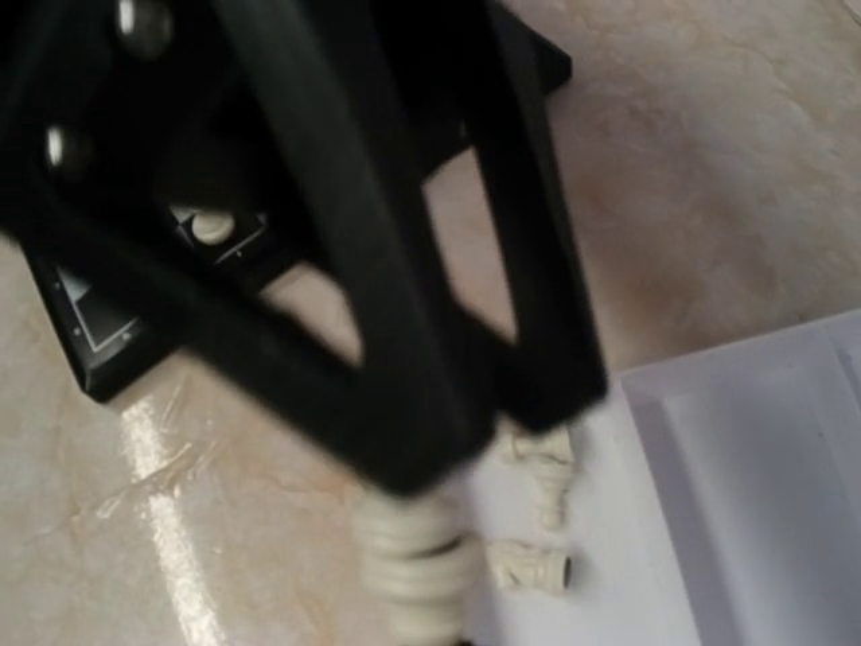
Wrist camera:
* **width (the white pawn @ (518, 565)) (centimetres):** 1.4
* **the white pawn @ (518, 565) length estimate (centimetres):** 2.9
* **the white chessman @ (423, 564) to the white pawn @ (518, 565) straight line (centimetres):** 16.1
* **camera-to-white chessman @ (423, 564) distance (centimetres):** 8.6
